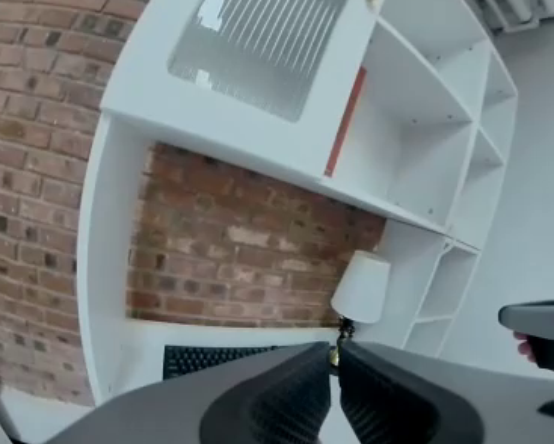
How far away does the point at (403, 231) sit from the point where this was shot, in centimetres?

The point at (403, 231) sits about 60.8 centimetres away.

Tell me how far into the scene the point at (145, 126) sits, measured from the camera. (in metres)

Roughly 0.292 metres from the viewpoint.

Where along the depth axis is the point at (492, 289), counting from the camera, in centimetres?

That's 67.4 centimetres.

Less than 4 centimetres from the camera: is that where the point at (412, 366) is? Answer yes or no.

no

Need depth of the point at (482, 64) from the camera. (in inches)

Close to 16.4 inches.

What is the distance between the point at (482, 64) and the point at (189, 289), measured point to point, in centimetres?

~106.3 centimetres

